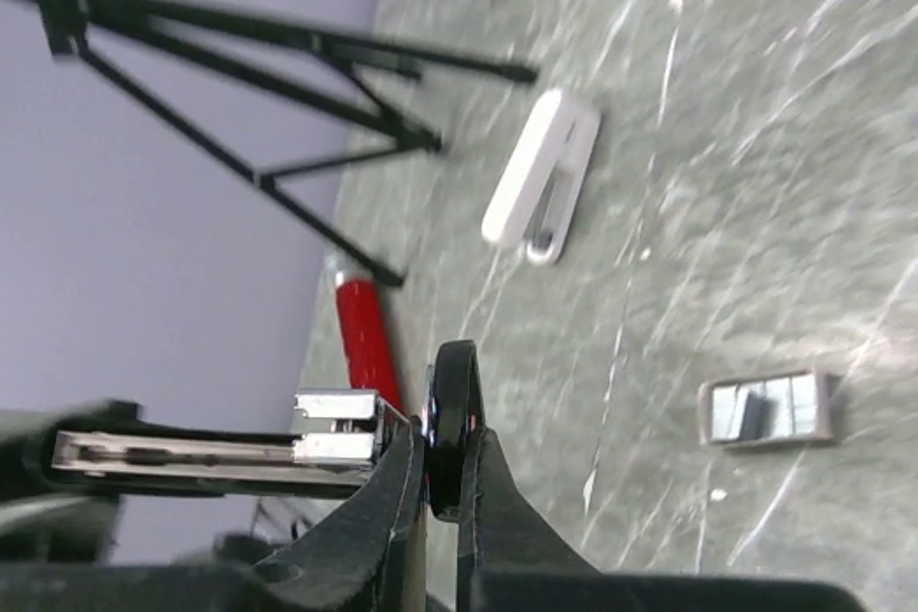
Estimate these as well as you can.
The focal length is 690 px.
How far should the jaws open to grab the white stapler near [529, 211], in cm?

The white stapler near [529, 211] is roughly 4.9 cm across.

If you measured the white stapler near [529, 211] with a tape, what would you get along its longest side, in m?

End to end, the white stapler near [529, 211] spans about 0.099 m.

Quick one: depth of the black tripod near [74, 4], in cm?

In camera coordinates, the black tripod near [74, 4] has a depth of 44.2 cm.

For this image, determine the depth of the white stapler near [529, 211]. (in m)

Looking through the camera, the white stapler near [529, 211] is about 0.436 m away.

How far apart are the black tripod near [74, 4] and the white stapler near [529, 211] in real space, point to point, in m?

Measured point to point, the black tripod near [74, 4] and the white stapler near [529, 211] are 0.325 m apart.

